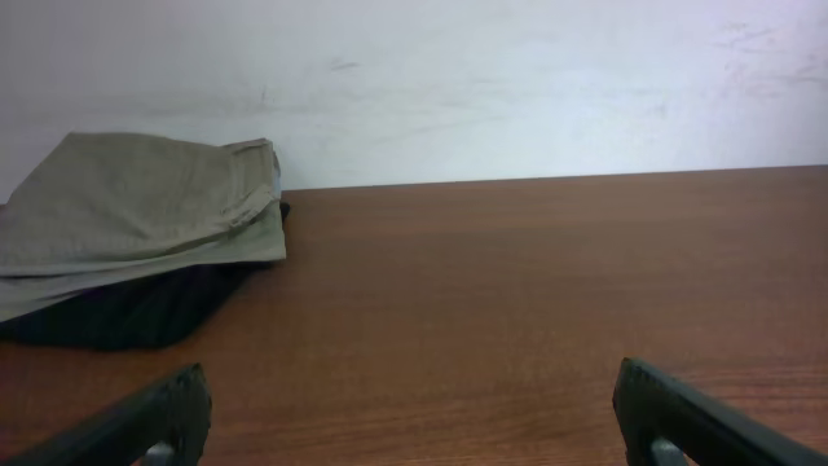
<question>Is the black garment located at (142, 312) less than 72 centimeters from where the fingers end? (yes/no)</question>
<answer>yes</answer>
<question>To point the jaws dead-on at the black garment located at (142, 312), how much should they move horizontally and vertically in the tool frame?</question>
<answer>left by 23.0 centimeters, down by 14.2 centimeters</answer>
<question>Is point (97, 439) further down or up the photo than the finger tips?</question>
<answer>down</answer>
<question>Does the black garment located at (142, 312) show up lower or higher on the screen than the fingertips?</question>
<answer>higher</answer>
